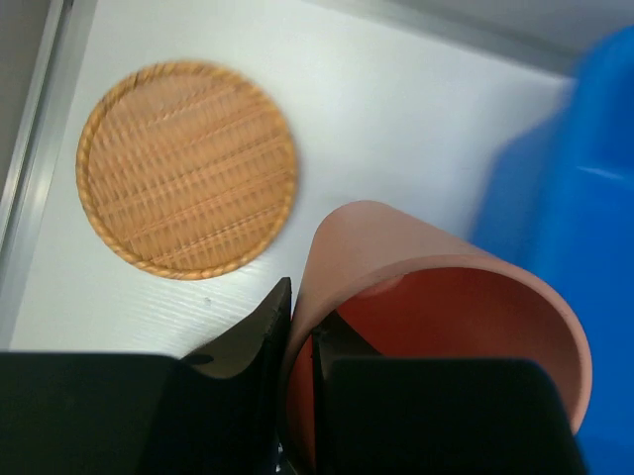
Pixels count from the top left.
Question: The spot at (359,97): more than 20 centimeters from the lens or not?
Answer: Yes

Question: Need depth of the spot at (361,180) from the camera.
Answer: 34.5 centimeters

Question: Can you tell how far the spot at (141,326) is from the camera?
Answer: 33.7 centimeters

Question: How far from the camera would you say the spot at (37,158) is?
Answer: 33.1 centimeters

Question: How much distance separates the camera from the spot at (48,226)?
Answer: 32.9 centimeters

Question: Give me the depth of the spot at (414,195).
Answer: 34.9 centimeters

